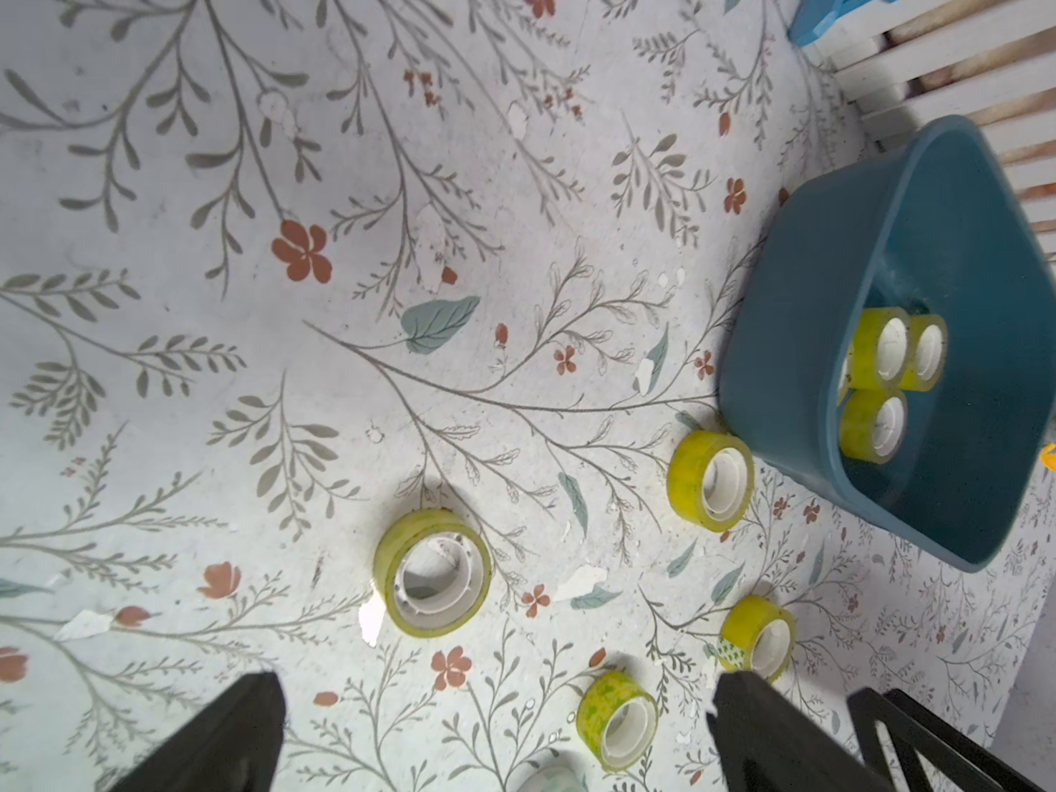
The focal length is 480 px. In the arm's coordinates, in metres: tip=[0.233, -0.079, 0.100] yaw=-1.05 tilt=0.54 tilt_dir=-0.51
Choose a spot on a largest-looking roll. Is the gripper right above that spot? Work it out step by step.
Largest-looking roll: at (435, 574)
Going straight down, the gripper lands at: (396, 527)
Gap right in the picture ≈ 0.018 m
Gap up in the picture ≈ -0.027 m
Picture right, in the arm's axes = (cos(yaw), sin(yaw)) = (cos(-1.05), sin(-1.05)) = (0.498, -0.867)
Picture up, in the arm's axes = (-sin(yaw), cos(yaw)) = (0.867, 0.498)
Move = gap right × picture right + gap up × picture up = 0.018 × (0.498, -0.867) + (-0.027) × (0.867, 0.498) = (-0.014, -0.029) m
Goal = tip + move = (0.233, -0.079) + (-0.014, -0.029) = (0.219, -0.108) m
Distance to move = √((-0.014)² + (-0.029)²) = 0.032 m
Lined up (within 0.02 m)? 0.032 ≥ 0.02, so no
